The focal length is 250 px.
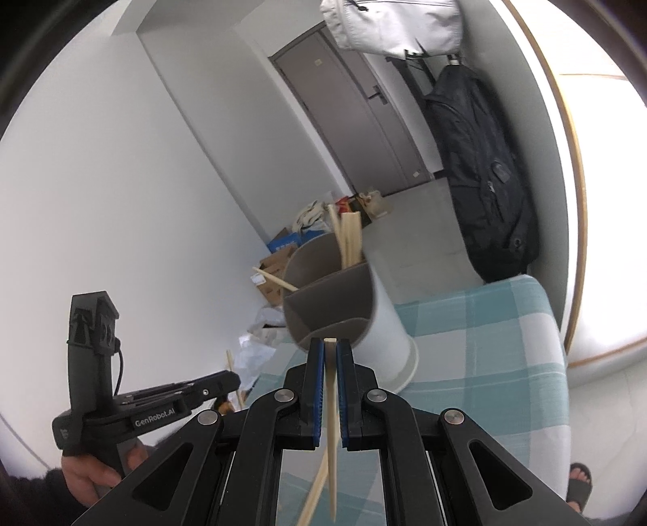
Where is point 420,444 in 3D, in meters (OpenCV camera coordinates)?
(0.024, 0.044, 0.055)

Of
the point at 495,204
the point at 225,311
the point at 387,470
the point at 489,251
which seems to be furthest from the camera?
the point at 225,311

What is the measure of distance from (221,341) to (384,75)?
2.45m

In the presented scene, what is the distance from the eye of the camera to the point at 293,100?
203.2 centimetres

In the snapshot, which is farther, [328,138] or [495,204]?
[328,138]

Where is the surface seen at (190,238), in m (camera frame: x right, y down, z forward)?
(-0.694, -0.211, 1.073)

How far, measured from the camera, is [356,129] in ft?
6.95

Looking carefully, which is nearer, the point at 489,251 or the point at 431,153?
the point at 489,251

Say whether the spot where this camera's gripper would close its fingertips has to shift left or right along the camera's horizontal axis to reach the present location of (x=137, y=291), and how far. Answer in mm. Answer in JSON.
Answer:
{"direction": "left", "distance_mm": 816}

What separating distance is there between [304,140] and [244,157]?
0.91 m

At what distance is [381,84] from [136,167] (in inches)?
81.89

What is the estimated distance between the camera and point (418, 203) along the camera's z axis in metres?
1.87

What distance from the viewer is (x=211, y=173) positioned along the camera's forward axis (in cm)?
121.2

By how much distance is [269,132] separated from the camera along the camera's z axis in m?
1.74

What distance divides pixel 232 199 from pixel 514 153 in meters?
1.38

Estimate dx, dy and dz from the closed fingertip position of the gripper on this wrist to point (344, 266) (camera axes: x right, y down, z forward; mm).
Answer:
(13, -52, 143)

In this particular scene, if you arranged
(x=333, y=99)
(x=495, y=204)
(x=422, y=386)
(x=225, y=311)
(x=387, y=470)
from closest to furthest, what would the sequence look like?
(x=387, y=470)
(x=422, y=386)
(x=495, y=204)
(x=225, y=311)
(x=333, y=99)

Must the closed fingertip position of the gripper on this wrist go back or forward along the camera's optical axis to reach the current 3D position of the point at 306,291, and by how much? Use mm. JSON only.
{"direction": "forward", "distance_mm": 142}

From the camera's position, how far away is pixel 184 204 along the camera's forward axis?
1.06m

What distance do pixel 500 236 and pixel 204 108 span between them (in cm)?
178.0

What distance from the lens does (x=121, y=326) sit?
0.72 metres

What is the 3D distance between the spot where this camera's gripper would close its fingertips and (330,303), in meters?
0.14

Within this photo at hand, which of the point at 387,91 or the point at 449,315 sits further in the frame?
the point at 387,91

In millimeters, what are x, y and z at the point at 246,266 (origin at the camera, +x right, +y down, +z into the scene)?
(-471, -79, 1333)

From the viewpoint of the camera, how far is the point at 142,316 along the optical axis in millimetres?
818

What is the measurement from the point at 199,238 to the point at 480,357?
1.24 meters

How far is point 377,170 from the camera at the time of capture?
2341 millimetres
